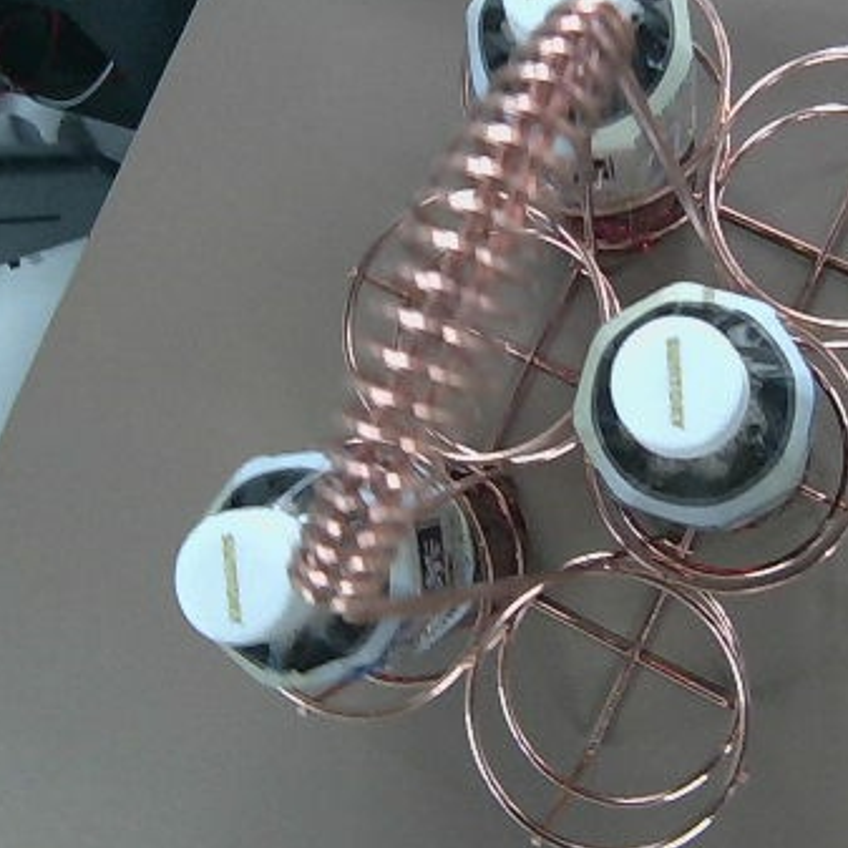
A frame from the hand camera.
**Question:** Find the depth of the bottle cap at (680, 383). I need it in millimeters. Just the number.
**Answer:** 255

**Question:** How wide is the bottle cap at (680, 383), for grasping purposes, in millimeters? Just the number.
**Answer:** 32

